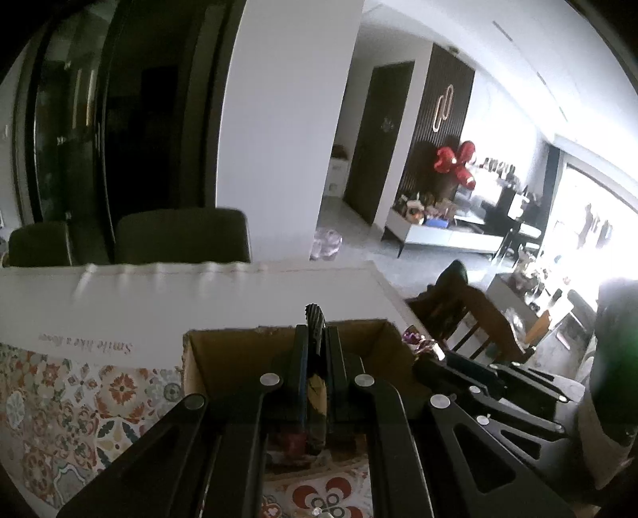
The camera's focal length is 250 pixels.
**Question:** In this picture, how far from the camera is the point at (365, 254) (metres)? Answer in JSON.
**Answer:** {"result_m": 2.3}

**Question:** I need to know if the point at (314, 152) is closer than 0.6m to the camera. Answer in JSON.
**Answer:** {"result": false}

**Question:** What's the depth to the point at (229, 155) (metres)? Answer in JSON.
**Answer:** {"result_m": 1.1}

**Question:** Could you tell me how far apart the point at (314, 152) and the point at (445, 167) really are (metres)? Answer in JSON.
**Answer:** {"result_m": 1.7}

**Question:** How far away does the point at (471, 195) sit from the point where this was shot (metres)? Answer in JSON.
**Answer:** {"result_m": 2.5}

